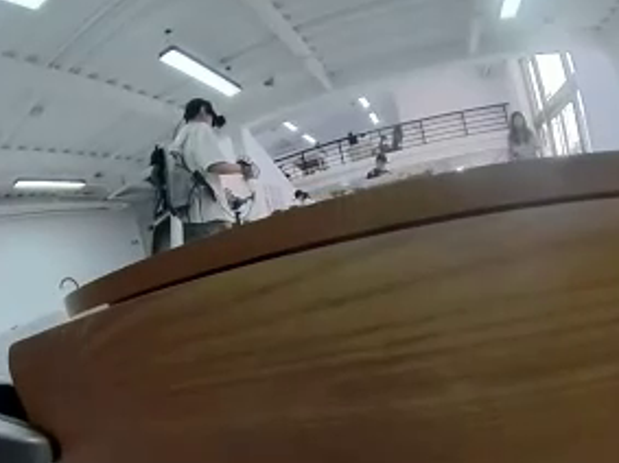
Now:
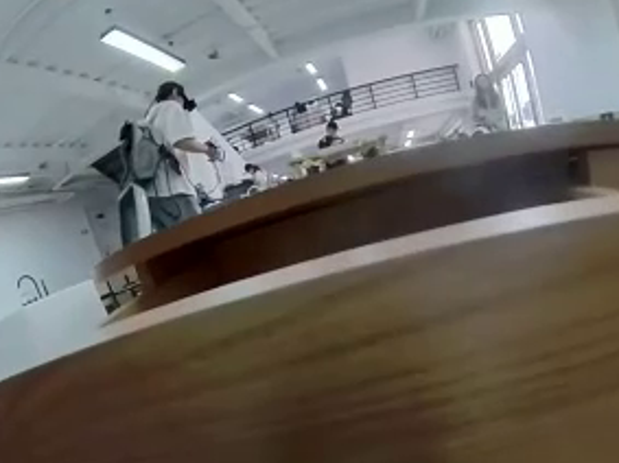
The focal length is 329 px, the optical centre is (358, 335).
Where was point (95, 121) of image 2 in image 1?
[152, 137]
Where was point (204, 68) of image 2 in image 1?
[259, 95]
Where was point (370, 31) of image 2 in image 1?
[423, 67]
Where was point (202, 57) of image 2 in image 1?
[258, 84]
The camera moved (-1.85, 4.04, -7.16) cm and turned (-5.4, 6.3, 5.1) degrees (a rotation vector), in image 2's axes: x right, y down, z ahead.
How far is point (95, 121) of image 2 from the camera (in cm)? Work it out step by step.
In image 1: (152, 137)
Lens distortion: too large to triangulate
Depth ≈ 341.0 cm
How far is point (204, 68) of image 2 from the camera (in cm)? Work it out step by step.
In image 1: (259, 95)
Lens distortion: too large to triangulate
Depth ≈ 335.1 cm
